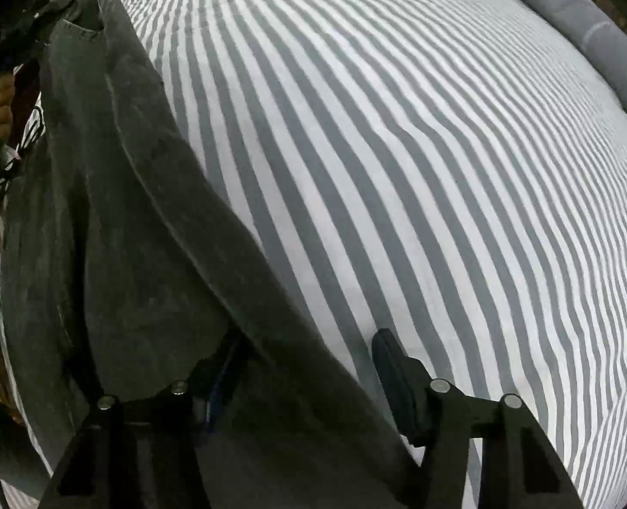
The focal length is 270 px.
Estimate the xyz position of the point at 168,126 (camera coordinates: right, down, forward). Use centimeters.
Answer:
(-9.4, -8.6, 14.1)

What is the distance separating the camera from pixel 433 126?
136mm

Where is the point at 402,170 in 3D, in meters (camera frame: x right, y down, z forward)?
(0.048, -0.045, 0.132)

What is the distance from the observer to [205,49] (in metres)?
0.170

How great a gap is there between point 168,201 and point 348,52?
6.35 inches

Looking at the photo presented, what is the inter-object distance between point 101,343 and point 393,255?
0.566ft

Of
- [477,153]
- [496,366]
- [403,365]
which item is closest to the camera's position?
[403,365]

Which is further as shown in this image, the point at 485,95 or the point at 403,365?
the point at 485,95

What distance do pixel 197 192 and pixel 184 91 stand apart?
0.342 feet

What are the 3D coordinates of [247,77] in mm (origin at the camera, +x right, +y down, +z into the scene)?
(-46, -127, 155)

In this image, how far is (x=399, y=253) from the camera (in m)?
0.123

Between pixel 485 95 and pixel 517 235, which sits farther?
pixel 485 95

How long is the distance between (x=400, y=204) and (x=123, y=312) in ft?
0.528

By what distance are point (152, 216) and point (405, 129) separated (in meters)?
0.154

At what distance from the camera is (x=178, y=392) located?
6.7 cm

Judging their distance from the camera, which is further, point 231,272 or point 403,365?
point 231,272

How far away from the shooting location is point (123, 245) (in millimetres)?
126

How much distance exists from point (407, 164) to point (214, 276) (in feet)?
0.373

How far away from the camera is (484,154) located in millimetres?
131

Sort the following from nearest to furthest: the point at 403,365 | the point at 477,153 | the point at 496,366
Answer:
the point at 403,365 → the point at 496,366 → the point at 477,153

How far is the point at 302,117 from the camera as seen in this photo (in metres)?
0.143

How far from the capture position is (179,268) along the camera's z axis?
12.6 cm

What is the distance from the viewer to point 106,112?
0.459 ft
